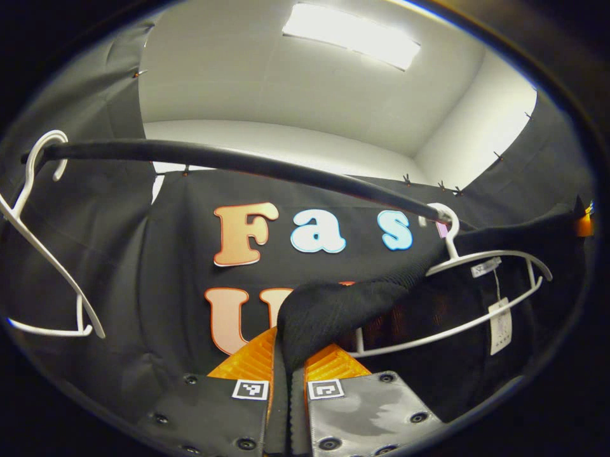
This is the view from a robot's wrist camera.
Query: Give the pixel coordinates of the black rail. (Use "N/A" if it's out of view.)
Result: (239,162)
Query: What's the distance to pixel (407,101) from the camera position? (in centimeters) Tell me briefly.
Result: Roughly 143.1 cm.
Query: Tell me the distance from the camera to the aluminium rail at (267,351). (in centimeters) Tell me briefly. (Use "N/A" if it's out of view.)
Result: N/A
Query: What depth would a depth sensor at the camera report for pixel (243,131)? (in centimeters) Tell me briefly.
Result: Approximately 146.5 cm.
